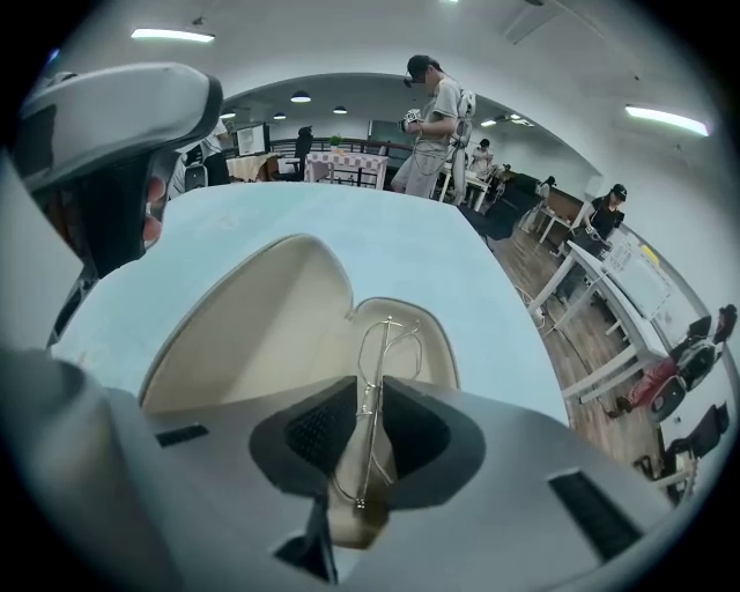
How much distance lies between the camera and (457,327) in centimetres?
17.6

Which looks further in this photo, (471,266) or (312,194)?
(312,194)

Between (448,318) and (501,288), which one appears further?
(501,288)

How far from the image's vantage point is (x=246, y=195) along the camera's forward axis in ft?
1.357

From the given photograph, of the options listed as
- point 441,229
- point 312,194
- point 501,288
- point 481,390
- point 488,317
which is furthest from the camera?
point 312,194

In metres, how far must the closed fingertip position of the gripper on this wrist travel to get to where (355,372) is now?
0.040

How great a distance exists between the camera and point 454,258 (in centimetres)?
27.9

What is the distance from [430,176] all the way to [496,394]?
1.516 metres

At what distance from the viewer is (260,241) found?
0.252 meters

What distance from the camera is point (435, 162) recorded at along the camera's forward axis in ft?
3.629

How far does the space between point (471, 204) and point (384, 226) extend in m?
2.092

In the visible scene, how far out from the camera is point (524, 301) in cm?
140.8

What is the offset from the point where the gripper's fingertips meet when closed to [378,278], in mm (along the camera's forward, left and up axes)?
(113, -20, 72)

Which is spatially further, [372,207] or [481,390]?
[372,207]

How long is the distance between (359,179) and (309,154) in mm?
1471

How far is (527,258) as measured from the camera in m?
2.170

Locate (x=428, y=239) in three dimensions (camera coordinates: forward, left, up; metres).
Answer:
(0.314, -0.114, 0.101)

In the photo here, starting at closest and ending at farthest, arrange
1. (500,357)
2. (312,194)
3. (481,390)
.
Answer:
(481,390), (500,357), (312,194)

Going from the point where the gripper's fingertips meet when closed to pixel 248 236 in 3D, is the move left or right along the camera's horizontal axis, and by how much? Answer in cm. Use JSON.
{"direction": "left", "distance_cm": 19.9}

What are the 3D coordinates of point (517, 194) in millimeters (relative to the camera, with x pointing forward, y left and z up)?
(1322, -1527, 1009)

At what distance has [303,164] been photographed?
212.0cm

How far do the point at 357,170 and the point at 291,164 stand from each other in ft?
4.227

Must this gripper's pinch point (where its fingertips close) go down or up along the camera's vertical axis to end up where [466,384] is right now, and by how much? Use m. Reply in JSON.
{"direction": "down", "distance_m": 0.028}

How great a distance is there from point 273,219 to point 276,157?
9.540 ft

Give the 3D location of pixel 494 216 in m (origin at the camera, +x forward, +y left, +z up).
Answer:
(1.528, -1.332, 0.809)

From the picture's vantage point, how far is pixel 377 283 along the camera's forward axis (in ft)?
0.694

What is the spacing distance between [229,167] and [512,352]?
3.465 metres
